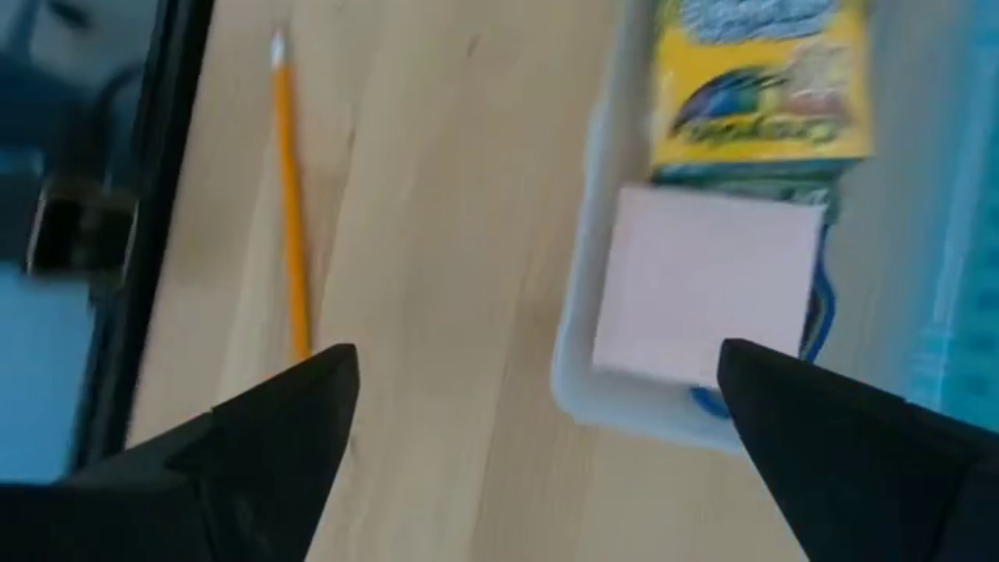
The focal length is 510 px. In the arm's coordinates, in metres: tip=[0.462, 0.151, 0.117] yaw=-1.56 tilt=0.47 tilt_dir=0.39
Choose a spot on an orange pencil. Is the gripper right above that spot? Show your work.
Orange pencil: at (278, 46)
Spot straight below the gripper: (569, 344)
Offset right in the image ≈ -0.145 m
Offset up in the image ≈ 0.149 m
Image right, in the arm's axes = (cos(yaw), sin(yaw)) = (cos(-1.56), sin(-1.56)) = (0.011, -1.000)
Image up, in the arm's axes = (-sin(yaw), cos(yaw)) = (1.000, 0.011)
Move = offset right × image right + offset up × image up = -0.145 × (0.011, -1.000) + 0.149 × (1.000, 0.011) = (0.147, 0.147) m
Goal = tip + move = (0.462, 0.151) + (0.147, 0.147) = (0.609, 0.298) m
Length of the move = √(0.147² + 0.147²) = 0.208 m
Lined up (within 0.02 m)? 0.208 ≥ 0.02, so no
